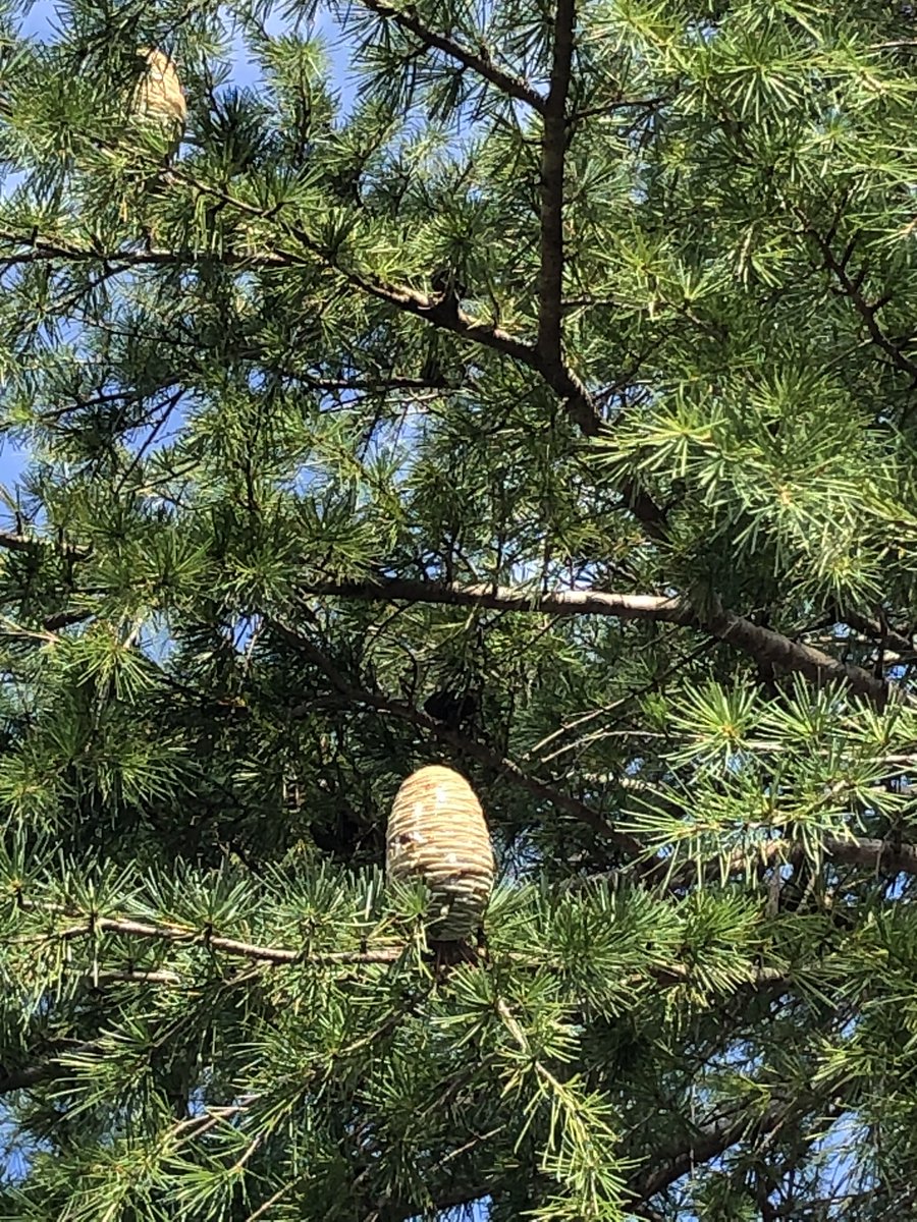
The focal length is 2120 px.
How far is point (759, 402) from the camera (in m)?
1.13
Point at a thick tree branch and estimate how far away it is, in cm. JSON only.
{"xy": [630, 609], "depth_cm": 141.9}
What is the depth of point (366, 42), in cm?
135.4
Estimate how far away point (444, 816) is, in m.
1.12
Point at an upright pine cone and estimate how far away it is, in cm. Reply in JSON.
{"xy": [442, 849], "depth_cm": 110.2}
